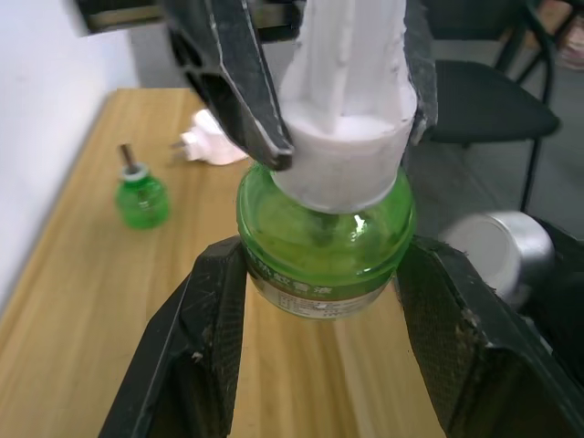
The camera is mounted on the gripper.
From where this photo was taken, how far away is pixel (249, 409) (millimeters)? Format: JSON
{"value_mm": 222}

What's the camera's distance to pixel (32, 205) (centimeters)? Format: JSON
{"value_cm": 30.4}

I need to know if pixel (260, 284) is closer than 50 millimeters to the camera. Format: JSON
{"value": false}

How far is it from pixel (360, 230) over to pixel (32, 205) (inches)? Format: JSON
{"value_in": 13.1}

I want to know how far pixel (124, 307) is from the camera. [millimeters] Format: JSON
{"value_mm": 260}

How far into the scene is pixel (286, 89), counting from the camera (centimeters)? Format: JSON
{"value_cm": 6.1}

